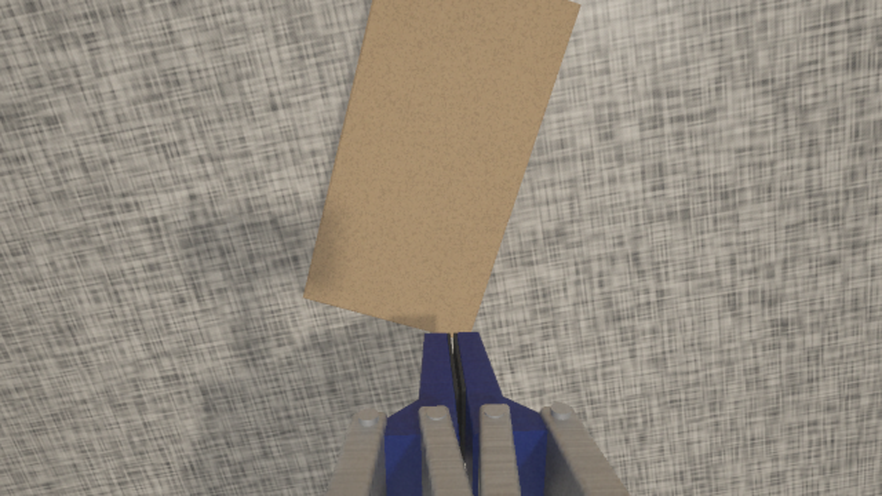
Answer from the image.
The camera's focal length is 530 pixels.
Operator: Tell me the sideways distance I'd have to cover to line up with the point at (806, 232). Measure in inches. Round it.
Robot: right 6
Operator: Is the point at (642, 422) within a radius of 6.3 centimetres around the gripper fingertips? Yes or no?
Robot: no
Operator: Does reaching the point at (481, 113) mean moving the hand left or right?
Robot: right
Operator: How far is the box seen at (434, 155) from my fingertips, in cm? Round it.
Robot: 7
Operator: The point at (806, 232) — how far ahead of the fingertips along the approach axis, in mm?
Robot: 72
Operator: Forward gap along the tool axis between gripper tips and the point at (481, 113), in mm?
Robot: 45
